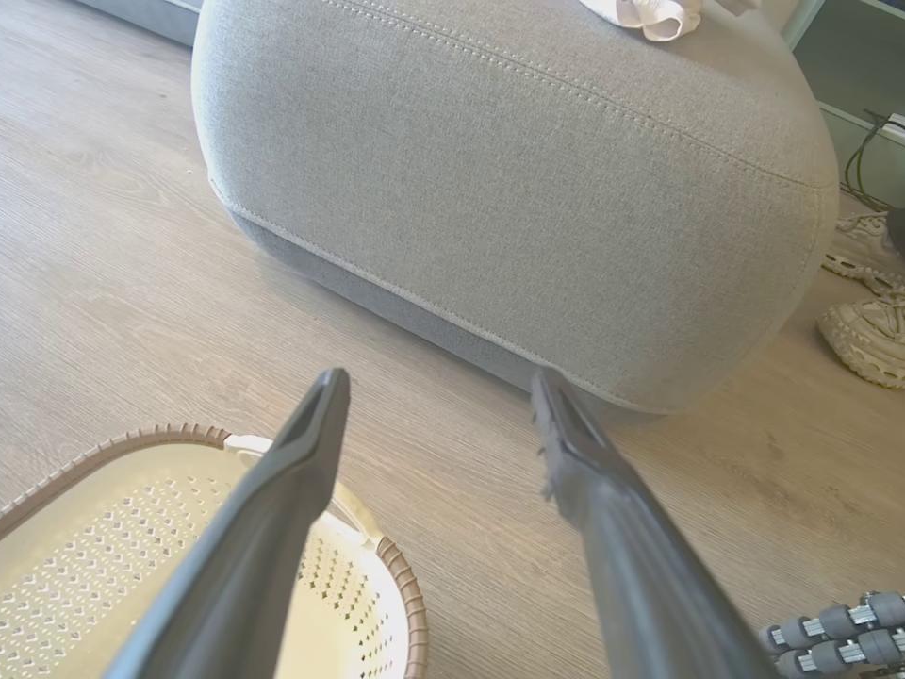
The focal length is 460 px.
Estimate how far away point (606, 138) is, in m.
0.310
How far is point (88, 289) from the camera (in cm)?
52.3
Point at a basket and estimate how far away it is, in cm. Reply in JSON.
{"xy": [42, 567], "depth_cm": 26.0}
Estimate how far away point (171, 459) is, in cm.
28.8
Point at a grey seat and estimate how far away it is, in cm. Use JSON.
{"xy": [515, 189], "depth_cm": 34.6}
